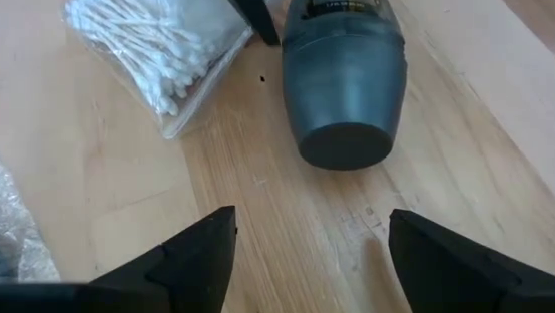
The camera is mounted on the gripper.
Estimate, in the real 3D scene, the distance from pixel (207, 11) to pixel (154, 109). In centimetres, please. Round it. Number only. 5
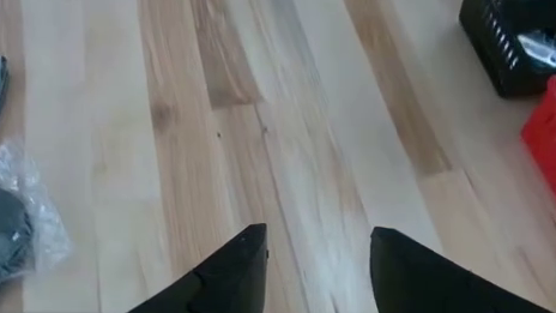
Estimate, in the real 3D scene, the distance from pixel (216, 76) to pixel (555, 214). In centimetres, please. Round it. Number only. 27
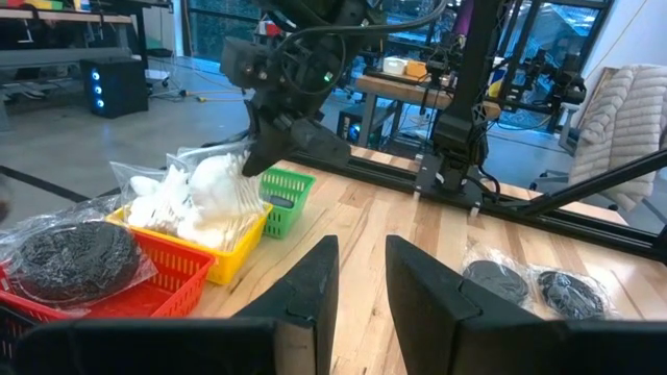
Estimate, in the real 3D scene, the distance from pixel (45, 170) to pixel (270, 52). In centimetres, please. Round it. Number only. 253
